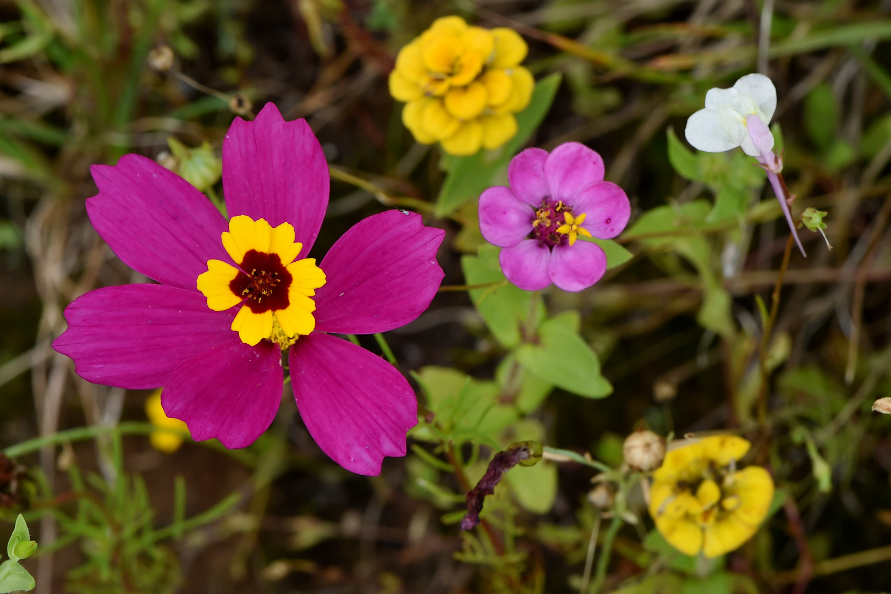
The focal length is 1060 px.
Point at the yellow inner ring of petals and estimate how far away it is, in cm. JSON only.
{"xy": [296, 291], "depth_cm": 15.5}
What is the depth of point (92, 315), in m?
0.155
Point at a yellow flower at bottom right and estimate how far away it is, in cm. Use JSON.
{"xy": [709, 496], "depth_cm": 17.6}
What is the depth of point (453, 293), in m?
0.259
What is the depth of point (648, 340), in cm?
24.7
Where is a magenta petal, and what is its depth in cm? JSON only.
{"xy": [140, 334], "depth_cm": 15.8}
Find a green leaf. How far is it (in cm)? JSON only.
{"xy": [493, 160], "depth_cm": 20.3}
